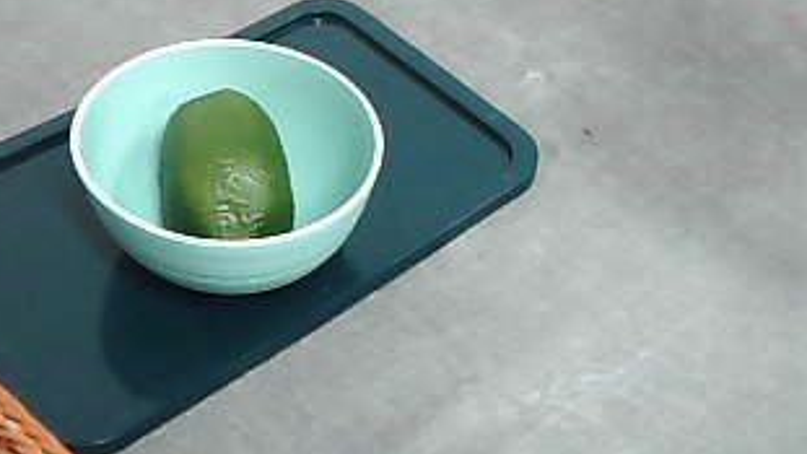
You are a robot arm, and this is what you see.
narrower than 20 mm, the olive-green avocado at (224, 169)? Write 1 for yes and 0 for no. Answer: 0
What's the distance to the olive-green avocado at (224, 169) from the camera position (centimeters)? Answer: 46.0 cm
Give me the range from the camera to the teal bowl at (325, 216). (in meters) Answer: 0.446 m
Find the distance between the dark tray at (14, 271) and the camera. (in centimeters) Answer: 48.1 cm
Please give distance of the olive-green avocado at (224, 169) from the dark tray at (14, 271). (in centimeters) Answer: 9.9 cm
